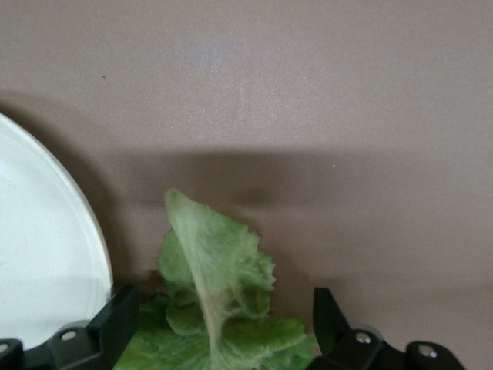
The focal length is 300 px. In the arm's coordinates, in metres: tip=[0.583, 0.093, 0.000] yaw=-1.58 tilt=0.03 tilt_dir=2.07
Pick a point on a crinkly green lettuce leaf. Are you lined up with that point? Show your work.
Crinkly green lettuce leaf: pixel (216, 261)
Where the gripper would land: (228, 294)
Error right in the image ~ -0.005 m
Error up in the image ~ 0.025 m
Image right, in the arm's axes = (cos(yaw), sin(yaw)) = (cos(-1.58), sin(-1.58)) = (-0.009, -1.000)
Image up, in the arm's axes = (-sin(yaw), cos(yaw)) = (1.000, -0.009)
Move = error right * image right + error up * image up = -0.005 * (-0.009, -1.000) + 0.025 * (1.000, -0.009) = (0.025, 0.005) m
New position = tip + move = (0.583, 0.093) + (0.025, 0.005) = (0.608, 0.098) m
Distance to move = sqrt(0.025**2 + 0.005**2) = 0.025 m
Lined up (within 0.02 m)? 0.025 >= 0.02, so no
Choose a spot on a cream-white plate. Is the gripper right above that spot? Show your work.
Cream-white plate: pixel (38, 254)
Where the gripper would land: (228, 294)
Error right in the image ~ -0.105 m
Error up in the image ~ 0.023 m
Image right, in the arm's axes = (cos(yaw), sin(yaw)) = (cos(-1.58), sin(-1.58)) = (-0.009, -1.000)
Image up, in the arm's axes = (-sin(yaw), cos(yaw)) = (1.000, -0.009)
Move = error right * image right + error up * image up = -0.105 * (-0.009, -1.000) + 0.023 * (1.000, -0.009) = (0.024, 0.105) m
New position = tip + move = (0.583, 0.093) + (0.024, 0.105) = (0.607, 0.198) m
Distance to move = sqrt(0.024**2 + 0.105**2) = 0.108 m
Lined up (within 0.02 m)? 0.108 >= 0.02, so no
